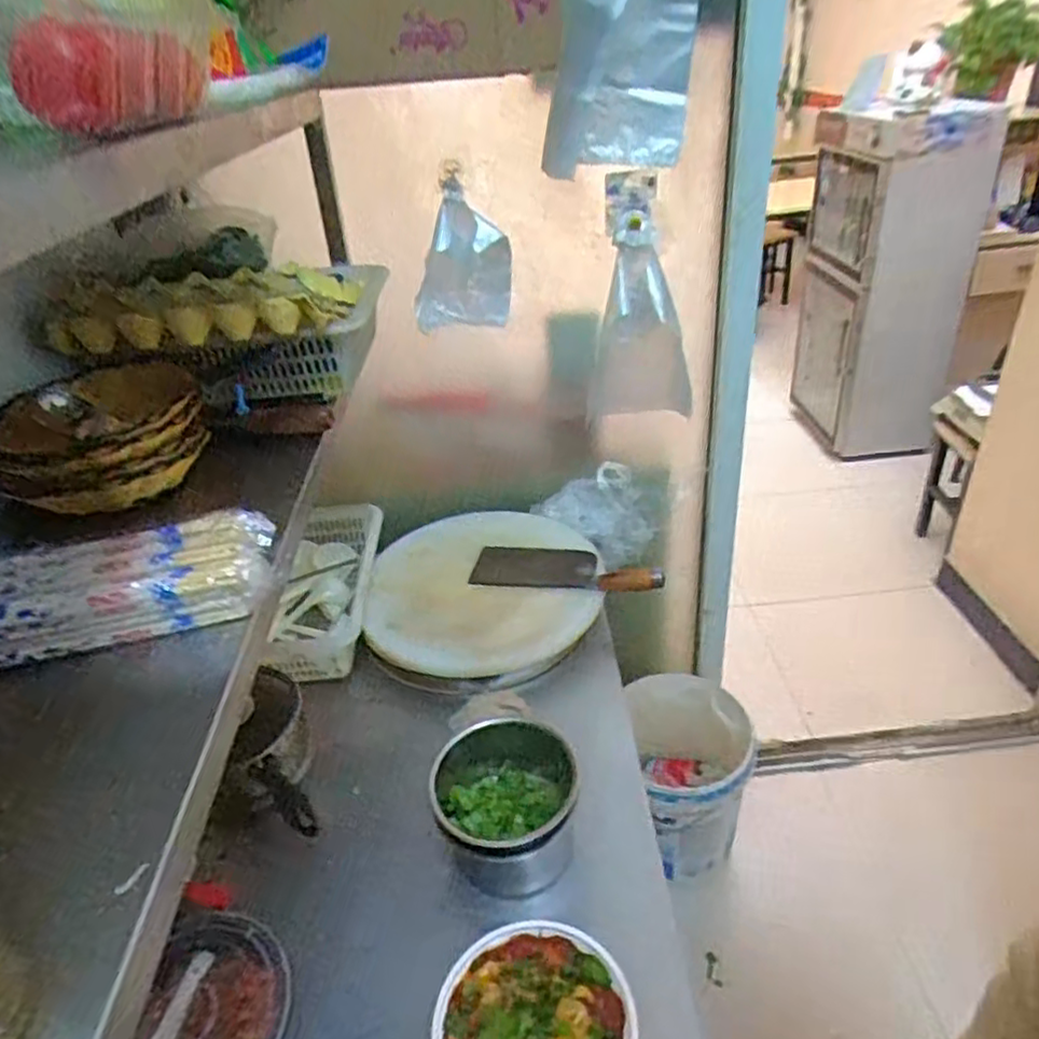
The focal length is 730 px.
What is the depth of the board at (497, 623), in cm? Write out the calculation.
Edges: (364, 601), (603, 601)
Physical size: about 36.5 cm
Size in the image = 603 - 364 = 239 px
Distance from the camera = focal length * physical size / size in the image = 730 * 36.5 / 239 = 111.5 cm
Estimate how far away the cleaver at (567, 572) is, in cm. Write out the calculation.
Edges: (474, 565), (664, 575)
Physical size: about 28.9 cm
Size in the image = sqrt((664 - 474)^2 + (575 - 565)^2) = 190 px
Distance from the camera = focal length * physical size / size in the image = 730 * 28.9 / 190 = 111.0 cm
